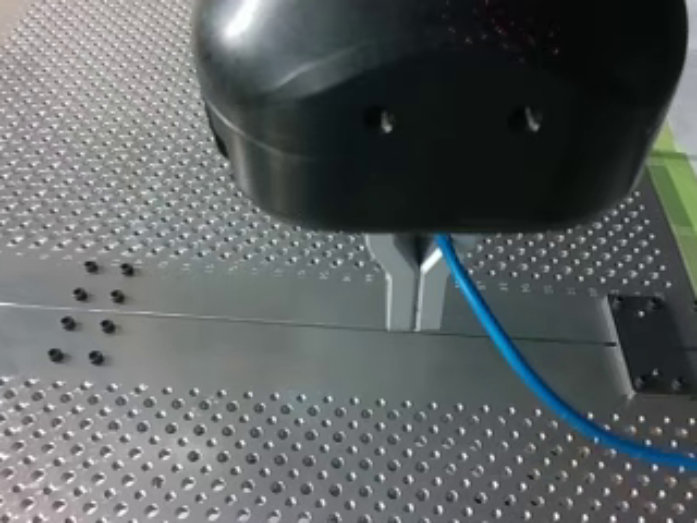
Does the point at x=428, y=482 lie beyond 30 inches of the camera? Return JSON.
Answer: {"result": false}
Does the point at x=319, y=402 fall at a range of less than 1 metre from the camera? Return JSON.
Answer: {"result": true}
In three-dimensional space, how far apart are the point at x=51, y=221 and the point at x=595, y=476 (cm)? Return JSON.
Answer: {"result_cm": 50.3}
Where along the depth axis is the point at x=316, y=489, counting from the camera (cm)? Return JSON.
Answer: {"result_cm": 45.0}
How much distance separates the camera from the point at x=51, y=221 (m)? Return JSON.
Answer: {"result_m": 0.606}
